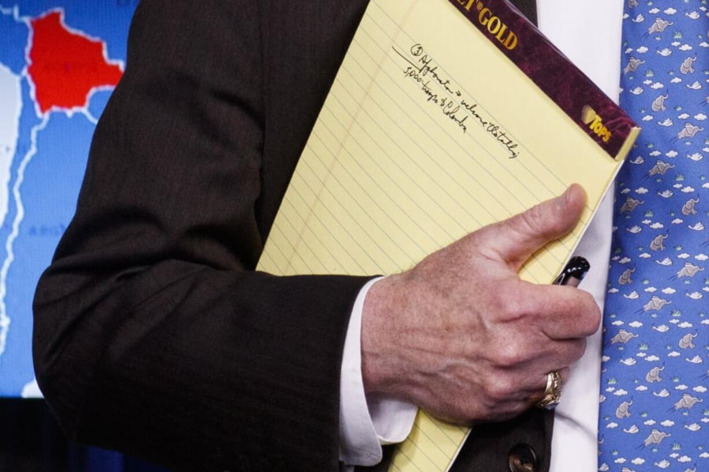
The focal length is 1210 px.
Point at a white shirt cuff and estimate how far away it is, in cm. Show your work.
Location: (365, 409)
Opposite edges: (362, 287), (373, 464)
Size in pixels = √((373 − 362)² + (464 − 287)²) = 177 px
Real size ≈ 10.2 cm
Distance from the camera = focal length × real size ÷ size in pixels = 1210 × 10.2 ÷ 177 = 69.7 cm
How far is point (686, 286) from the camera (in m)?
0.75
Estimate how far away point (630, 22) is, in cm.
79.7
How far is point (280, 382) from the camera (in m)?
0.69
